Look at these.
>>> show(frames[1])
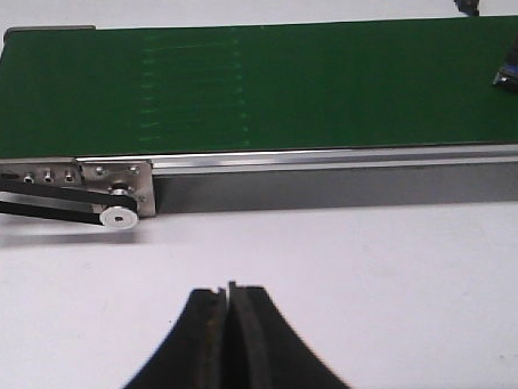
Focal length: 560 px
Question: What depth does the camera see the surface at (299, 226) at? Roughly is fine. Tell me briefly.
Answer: Close to 45 centimetres.

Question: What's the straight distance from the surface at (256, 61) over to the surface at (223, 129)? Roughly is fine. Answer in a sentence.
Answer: It's about 8 centimetres.

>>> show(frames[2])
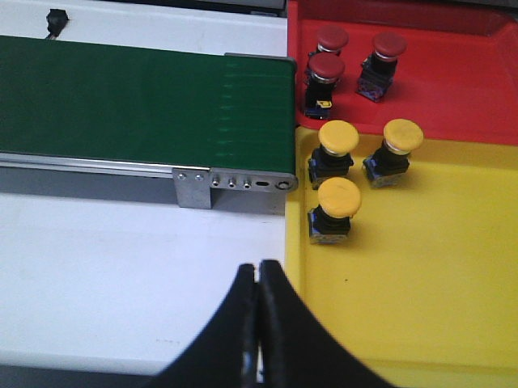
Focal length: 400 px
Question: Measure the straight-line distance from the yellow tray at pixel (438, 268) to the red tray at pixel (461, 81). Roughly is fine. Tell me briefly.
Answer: roughly 28 centimetres

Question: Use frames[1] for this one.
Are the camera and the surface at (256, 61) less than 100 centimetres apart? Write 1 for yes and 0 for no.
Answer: 1

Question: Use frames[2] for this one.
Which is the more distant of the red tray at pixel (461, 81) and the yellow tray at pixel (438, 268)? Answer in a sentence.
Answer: It's the red tray.

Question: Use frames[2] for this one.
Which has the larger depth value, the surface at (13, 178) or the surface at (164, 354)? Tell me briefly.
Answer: The surface at (13, 178), by depth.

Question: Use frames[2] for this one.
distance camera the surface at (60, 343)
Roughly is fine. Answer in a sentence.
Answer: Its depth is about 33 centimetres.

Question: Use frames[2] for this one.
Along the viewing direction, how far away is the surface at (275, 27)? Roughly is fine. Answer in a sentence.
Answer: I'd say 58 centimetres.

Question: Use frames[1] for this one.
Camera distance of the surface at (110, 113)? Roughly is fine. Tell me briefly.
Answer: Depth: 42 centimetres.

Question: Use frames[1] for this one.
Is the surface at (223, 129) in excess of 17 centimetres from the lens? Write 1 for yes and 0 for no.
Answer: 1

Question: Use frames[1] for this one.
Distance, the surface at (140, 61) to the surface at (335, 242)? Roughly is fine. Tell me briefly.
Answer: Roughly 22 centimetres.

